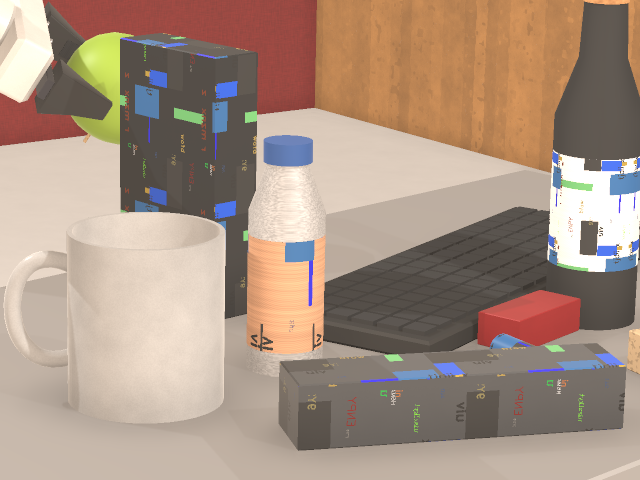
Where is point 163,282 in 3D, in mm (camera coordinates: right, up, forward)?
(-88, -24, 1239)

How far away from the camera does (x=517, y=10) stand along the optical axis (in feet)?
16.171

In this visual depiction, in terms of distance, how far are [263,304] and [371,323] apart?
3.82 inches

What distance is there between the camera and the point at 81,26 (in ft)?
16.825

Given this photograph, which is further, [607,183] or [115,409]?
[607,183]

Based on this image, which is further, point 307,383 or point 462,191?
point 462,191

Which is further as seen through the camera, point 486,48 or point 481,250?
point 486,48

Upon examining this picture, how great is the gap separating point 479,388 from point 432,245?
36.9 cm

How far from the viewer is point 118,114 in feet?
5.136

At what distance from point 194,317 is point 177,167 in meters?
0.225

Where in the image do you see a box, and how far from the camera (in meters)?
(450, 395), 1.233 meters

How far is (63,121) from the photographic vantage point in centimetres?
515.3

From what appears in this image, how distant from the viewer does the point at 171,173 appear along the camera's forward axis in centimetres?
146.4

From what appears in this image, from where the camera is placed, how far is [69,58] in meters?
1.628

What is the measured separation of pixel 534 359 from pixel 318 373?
5.05 inches

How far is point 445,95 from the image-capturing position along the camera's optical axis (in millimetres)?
5170

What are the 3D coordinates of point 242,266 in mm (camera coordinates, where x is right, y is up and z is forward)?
(-51, -18, 1465)

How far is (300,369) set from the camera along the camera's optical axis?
48.65 inches
